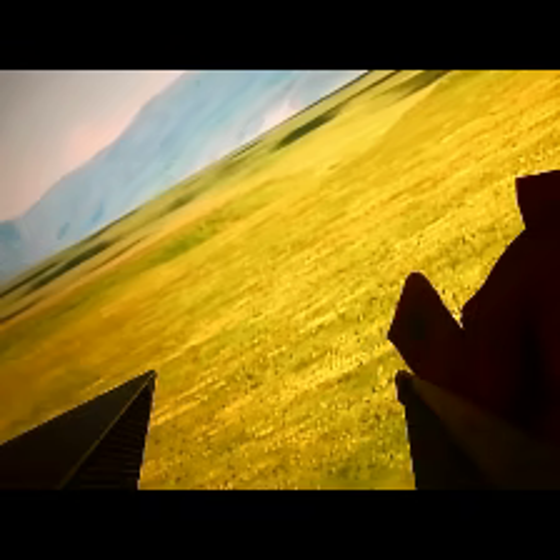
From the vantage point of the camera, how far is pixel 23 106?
0.421m

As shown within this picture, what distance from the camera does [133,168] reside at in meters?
0.405

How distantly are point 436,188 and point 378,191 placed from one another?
3.4 centimetres

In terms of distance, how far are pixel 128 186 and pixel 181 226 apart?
0.047 meters

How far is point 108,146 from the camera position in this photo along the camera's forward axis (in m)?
0.408

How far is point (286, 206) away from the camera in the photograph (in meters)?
0.380

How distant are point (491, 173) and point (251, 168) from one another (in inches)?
5.69

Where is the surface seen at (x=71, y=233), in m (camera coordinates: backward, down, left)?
(-0.420, -0.039, 0.133)

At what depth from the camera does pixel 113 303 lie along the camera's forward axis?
0.415 m

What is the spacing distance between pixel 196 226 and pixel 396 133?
0.456ft

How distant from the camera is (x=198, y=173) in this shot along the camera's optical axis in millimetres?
393

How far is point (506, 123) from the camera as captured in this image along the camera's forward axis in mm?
345

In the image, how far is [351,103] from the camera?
0.365 meters

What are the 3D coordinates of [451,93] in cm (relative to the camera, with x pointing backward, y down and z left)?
(-35.1, -11.5, -11.1)

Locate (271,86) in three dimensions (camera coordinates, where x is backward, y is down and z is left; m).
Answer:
(-0.375, -0.127, -0.006)

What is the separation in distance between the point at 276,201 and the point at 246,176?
0.026 m

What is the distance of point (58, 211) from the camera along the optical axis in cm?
42.1

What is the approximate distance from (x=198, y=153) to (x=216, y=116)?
0.086 feet
